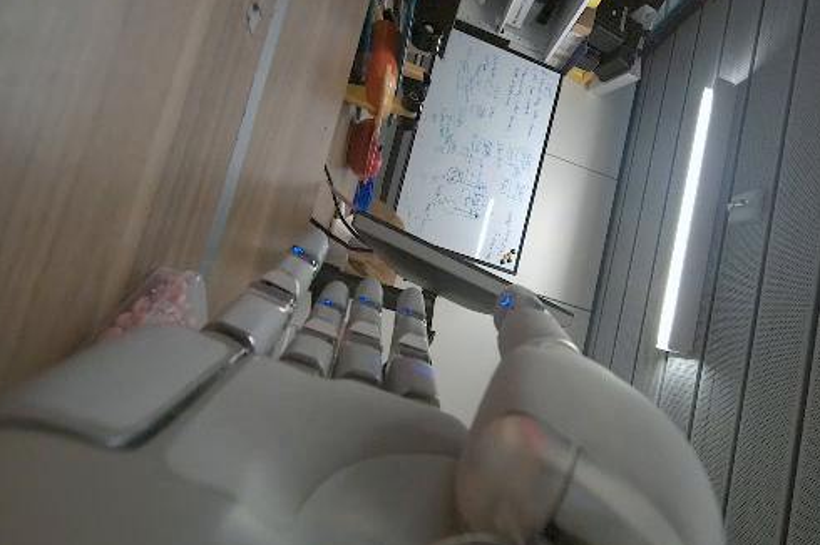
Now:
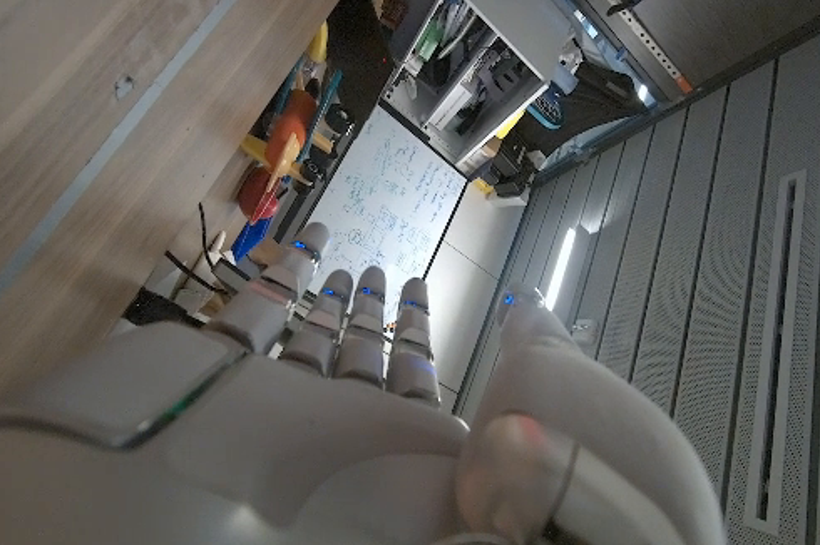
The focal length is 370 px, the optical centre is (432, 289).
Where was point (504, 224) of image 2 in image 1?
[613, 113]
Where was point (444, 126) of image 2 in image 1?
[523, 20]
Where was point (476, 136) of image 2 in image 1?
[563, 18]
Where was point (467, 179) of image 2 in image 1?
[561, 74]
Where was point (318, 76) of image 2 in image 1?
[390, 3]
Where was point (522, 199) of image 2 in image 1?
[634, 74]
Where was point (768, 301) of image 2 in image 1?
out of view
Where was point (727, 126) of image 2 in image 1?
out of view
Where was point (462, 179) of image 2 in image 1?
[555, 76]
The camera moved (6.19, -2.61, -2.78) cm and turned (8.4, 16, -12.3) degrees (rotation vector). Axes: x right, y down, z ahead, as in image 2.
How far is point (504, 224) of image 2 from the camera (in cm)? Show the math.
Match in image 1: (613, 113)
Lens distortion: small, but non-square pixels can throw off triangulation
Estimated depth ≈ 257.0 cm
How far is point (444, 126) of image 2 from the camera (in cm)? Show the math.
Match in image 1: (523, 20)
Lens distortion: small, but non-square pixels can throw off triangulation
Estimated depth ≈ 220.6 cm
